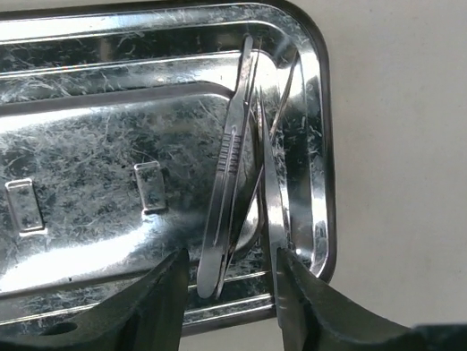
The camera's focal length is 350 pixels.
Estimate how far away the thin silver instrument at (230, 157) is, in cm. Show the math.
True span: about 13.7 cm
Edge pixels: (206, 297), (252, 39)
Span in pixels = sqrt((252 - 206)^2 + (297 - 39)^2) = 262 px
Distance from the camera = focal length * true span / span in pixels = 350 * 13.7 / 262 = 18.3 cm
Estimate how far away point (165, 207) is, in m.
0.178
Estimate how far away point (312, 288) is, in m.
0.097
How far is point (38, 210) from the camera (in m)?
0.167
